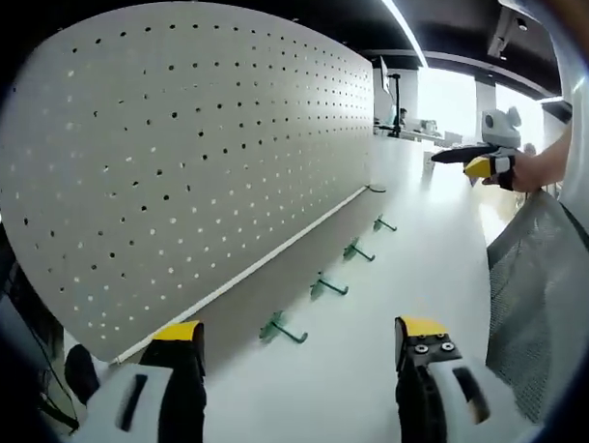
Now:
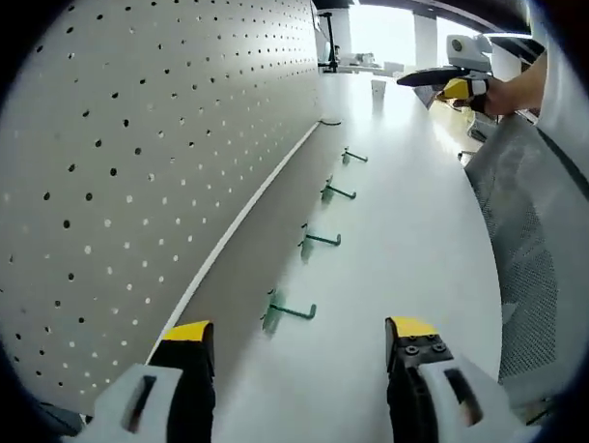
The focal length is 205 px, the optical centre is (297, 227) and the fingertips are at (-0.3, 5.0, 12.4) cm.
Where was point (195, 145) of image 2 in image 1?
[252, 185]
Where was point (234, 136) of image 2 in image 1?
[284, 187]
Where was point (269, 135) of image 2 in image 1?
[315, 192]
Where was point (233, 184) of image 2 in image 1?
[274, 225]
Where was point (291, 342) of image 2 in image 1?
[279, 356]
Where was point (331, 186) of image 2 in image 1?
[355, 246]
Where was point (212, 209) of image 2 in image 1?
[238, 248]
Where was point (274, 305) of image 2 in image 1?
[275, 323]
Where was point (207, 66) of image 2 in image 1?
[271, 108]
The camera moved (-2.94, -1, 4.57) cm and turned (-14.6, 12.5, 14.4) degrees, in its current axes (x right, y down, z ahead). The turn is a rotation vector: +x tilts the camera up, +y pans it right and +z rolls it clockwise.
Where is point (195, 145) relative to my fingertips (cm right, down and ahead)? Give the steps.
Match in image 1: (252, 185)
Lens distortion: too large to triangulate
Depth by eye ≈ 16.7 cm
Right of the camera ≈ -9.8 cm
Down from the camera ≈ -7.8 cm
Offset = (right, down, depth) - fingertips = (-9.8, -7.8, 16.7) - (-0.3, 5.0, 12.4) = (-9.5, -12.8, 4.3) cm
If I closed now, would that point be between the fingertips? no
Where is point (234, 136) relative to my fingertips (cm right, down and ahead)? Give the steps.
Match in image 1: (284, 187)
Lens distortion: too large to triangulate
Depth by eye ≈ 21.5 cm
Right of the camera ≈ -7.5 cm
Down from the camera ≈ -10.6 cm
Offset = (right, down, depth) - fingertips = (-7.5, -10.6, 21.5) - (-0.3, 5.0, 12.4) = (-7.2, -15.6, 9.1) cm
If I closed now, would that point be between the fingertips? no
